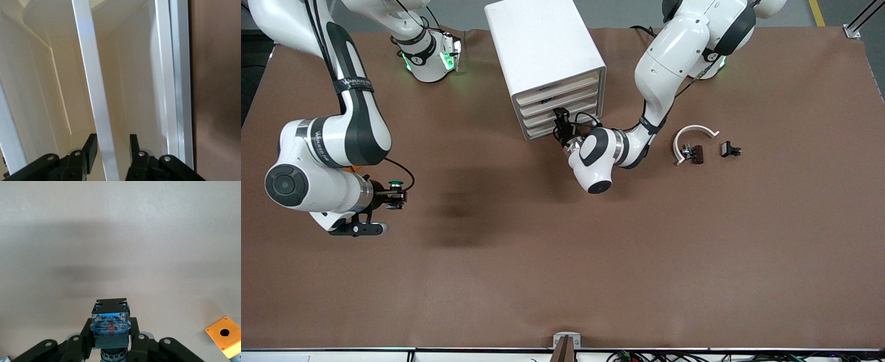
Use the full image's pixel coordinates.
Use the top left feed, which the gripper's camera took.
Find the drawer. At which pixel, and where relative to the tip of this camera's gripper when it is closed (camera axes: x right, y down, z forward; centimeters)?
[98,98], offset (-0.6, -5.8, -5.8)

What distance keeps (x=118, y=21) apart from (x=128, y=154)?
0.255 metres

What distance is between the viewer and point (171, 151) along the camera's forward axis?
0.151 metres

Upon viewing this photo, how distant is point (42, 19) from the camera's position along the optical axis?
0.163m

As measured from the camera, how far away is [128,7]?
0.160m

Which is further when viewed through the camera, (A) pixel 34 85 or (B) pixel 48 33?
(B) pixel 48 33

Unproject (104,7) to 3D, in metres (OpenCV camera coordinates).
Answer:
(-0.018, -0.092, 0.156)

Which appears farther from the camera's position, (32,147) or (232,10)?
(32,147)

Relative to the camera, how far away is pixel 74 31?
0.816ft

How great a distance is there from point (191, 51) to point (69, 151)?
0.336 m

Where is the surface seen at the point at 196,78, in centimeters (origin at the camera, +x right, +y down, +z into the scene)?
(6.9, -1.2, 13.6)

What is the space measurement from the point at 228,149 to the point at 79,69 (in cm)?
35.8

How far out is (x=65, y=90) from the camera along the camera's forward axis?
402 mm

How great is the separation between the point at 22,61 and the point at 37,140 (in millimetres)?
78

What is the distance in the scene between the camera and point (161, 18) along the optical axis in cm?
12.3

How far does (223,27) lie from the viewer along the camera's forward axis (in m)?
0.104

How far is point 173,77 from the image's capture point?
135 millimetres

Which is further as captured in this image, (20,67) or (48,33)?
(48,33)
